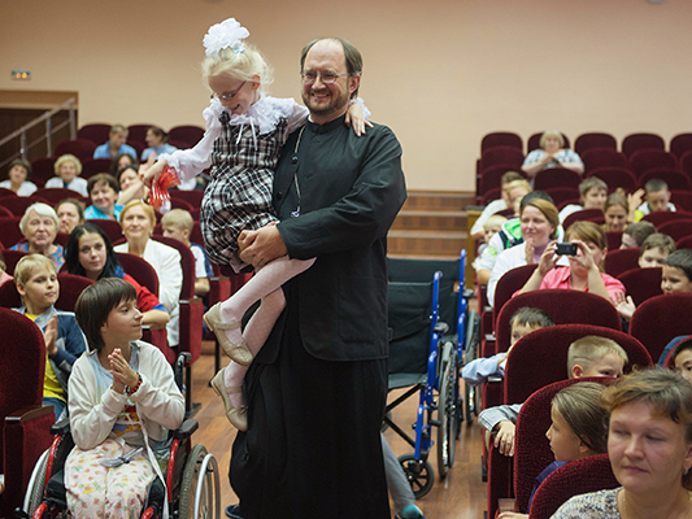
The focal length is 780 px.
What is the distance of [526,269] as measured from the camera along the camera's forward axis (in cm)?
346

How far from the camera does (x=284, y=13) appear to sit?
35.6 feet

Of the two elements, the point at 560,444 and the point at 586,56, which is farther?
the point at 586,56

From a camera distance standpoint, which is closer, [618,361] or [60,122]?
[618,361]

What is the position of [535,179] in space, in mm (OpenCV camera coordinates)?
(1818, -766, 7481)

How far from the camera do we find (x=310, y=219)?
1.59 metres

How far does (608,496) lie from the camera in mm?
1429

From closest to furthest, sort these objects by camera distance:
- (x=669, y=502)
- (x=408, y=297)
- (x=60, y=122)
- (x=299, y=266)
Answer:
(x=669, y=502) → (x=299, y=266) → (x=408, y=297) → (x=60, y=122)

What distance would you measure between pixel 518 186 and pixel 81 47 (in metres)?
7.83

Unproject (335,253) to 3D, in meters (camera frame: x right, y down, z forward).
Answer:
(-0.02, -0.01, 1.69)

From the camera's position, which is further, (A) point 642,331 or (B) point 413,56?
(B) point 413,56

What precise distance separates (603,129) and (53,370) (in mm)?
9277

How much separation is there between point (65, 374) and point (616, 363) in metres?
1.85

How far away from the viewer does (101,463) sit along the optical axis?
7.14ft

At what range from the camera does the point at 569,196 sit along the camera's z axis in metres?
6.88

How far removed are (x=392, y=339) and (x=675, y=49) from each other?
8.66 metres

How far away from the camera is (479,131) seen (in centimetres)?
1071

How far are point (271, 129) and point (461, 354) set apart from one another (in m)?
2.35

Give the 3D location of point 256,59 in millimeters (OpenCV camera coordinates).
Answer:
(-200, -448, 1752)

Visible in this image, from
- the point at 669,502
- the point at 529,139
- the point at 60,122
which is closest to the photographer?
the point at 669,502

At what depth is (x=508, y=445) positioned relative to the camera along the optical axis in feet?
6.95

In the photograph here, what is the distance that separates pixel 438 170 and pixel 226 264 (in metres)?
9.15

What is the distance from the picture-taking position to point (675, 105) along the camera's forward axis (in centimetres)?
1050
